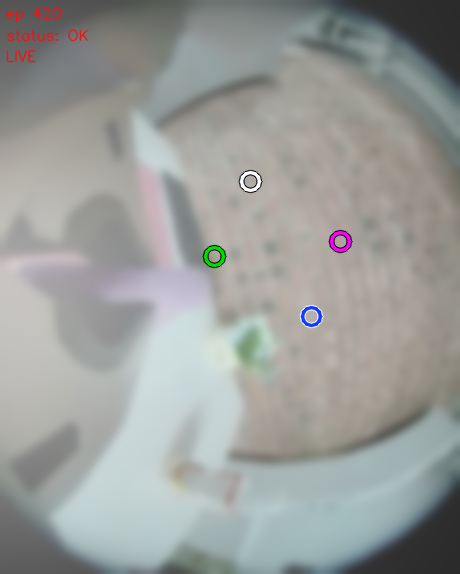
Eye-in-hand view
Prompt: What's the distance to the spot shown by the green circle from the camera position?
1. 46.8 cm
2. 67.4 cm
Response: 1

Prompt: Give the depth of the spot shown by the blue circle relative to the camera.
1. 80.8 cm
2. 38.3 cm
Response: 2

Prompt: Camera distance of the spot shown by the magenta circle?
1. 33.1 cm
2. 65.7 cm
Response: 1

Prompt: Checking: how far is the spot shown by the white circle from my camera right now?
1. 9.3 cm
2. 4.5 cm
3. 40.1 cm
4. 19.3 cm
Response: 3

